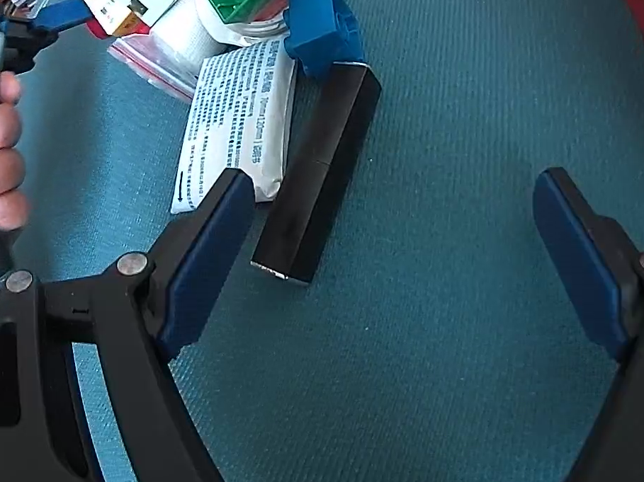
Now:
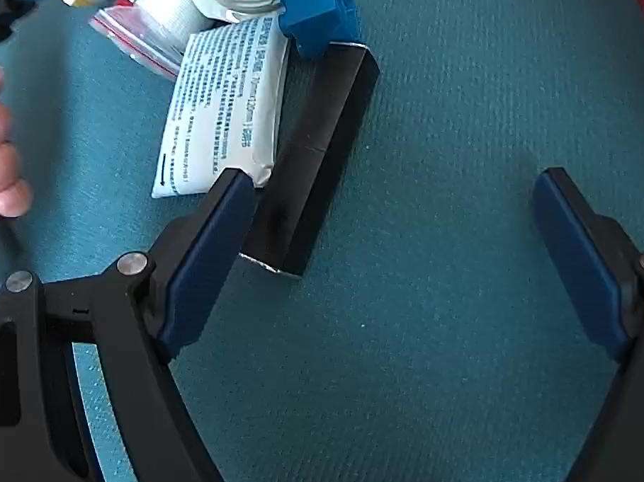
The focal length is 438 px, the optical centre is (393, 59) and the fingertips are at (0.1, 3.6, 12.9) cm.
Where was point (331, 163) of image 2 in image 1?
[336, 176]
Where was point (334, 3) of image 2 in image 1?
[334, 25]
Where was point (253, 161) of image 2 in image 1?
[263, 175]
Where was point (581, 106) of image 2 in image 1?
[574, 115]
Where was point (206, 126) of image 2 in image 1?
[219, 144]
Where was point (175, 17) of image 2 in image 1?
[189, 43]
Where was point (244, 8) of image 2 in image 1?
[253, 32]
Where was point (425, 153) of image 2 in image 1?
[424, 165]
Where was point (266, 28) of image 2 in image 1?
[273, 51]
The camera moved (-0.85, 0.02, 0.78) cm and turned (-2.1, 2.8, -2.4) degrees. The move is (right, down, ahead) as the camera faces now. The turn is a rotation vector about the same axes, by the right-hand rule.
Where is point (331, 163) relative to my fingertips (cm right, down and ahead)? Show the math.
Match in image 1: (336, 176)
Lens distortion: small
With the camera's turn undone = (336, 176) rotated by (2.1, -2.8, 2.4) degrees = (310, 157)
Shift in x = 310 - 331 = -21 px
Pixels from centre = 310 - 393 = -83 px
Depth = (focal length * move right - pixels from centre * move ahead) / shift = (438 * (-0.85) - (-83) * 0.78) / (-21) = (-372.3 - (-64.74)) / (-21) = -307.56 / (-21) = 14.6 cm
Right of the camera = (x - centre x) * depth / focal length = (331 - 393) * 14.6 / 438 = -2.1 cm
Down from the camera = (y - centre y) * depth / focal length = (163 - 59) * 14.6 / 438 = 3.5 cm
From the fingertips = (right, down, depth) - fingertips = (-2.1, 3.5, 14.6) - (0.1, 3.6, 12.9) = (-2.2, -0.1, 1.7) cm
If I closed now, would that point be between the fingertips? no
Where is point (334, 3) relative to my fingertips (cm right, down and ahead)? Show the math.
Match in image 1: (334, 25)
Lens distortion: small
With the camera's turn undone = (334, 25) rotated by (2.1, -2.8, 2.4) degrees = (314, 6)
Shift in x = 314 - 334 = -20 px
Pixels from centre = 314 - 393 = -79 px
Depth = (focal length * move right - pixels from centre * move ahead) / shift = (438 * (-0.85) - (-79) * 0.78) / (-20) = (-372.3 - (-61.62)) / (-20) = -310.68 / (-20) = 15.5 cm
Right of the camera = (x - centre x) * depth / focal length = (334 - 393) * 15.5 / 438 = -2.1 cm
Down from the camera = (y - centre y) * depth / focal length = (3 - 59) * 15.5 / 438 = -2.0 cm
From the fingertips = (right, down, depth) - fingertips = (-2.1, -2.0, 15.5) - (0.1, 3.6, 12.9) = (-2.2, -5.6, 2.6) cm
If I closed now, would that point be between the fingertips? no
